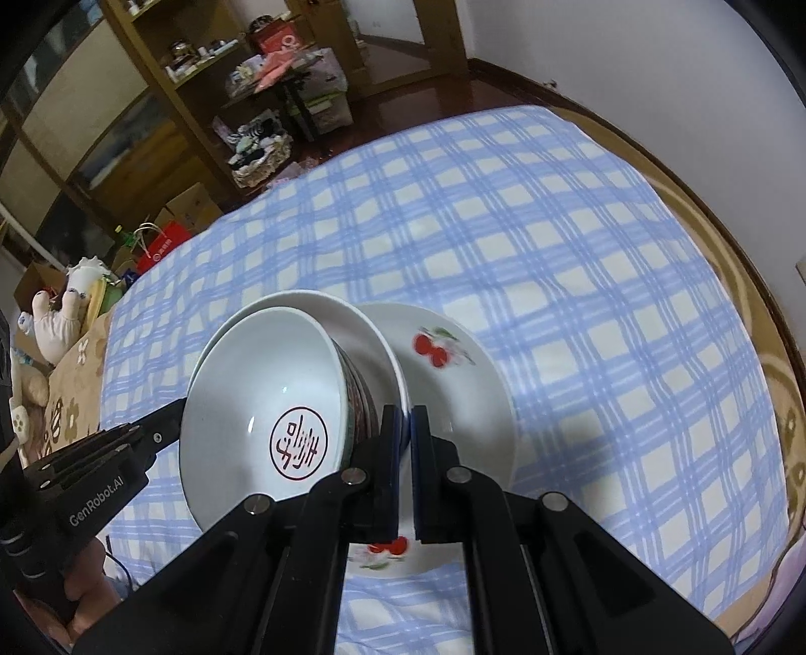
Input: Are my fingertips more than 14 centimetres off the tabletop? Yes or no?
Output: no
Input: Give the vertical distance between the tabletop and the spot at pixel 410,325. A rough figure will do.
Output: 3 centimetres
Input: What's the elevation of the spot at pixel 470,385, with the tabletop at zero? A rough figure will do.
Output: 2 centimetres
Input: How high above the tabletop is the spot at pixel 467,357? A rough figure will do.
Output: 3 centimetres
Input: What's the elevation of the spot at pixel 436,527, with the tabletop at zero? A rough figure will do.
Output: 14 centimetres
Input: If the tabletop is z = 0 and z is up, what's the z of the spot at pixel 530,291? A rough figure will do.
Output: 0 centimetres
